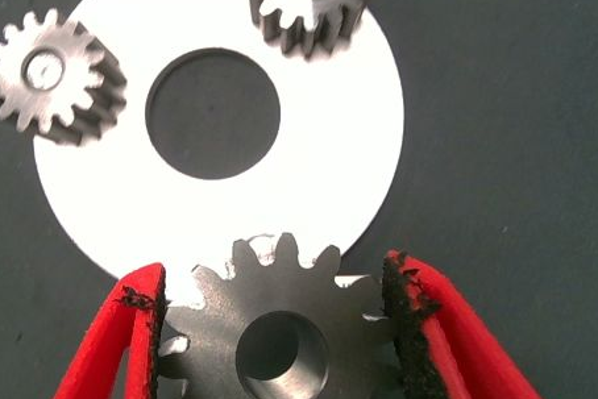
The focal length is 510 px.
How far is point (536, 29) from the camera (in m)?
0.190
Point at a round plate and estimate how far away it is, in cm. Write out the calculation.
Position in the image: (132, 211)
Edges: (39, 170), (390, 54)
Span in the image = sqrt((390 - 39)^2 + (170 - 54)^2) = 370 px
True span ≈ 13.5 cm
Distance = focal length * true span / span in the image = 510 * 13.5 / 370 = 18.6 cm
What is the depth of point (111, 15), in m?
0.193
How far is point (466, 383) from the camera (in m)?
0.070
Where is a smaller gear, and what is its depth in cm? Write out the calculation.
Position in the image: (58, 78)
Edges: (27, 129), (85, 28)
Span in the image = sqrt((85 - 27)^2 + (129 - 28)^2) = 116 px
True span ≈ 3.9 cm
Distance = focal length * true span / span in the image = 510 * 3.9 / 116 = 17.1 cm
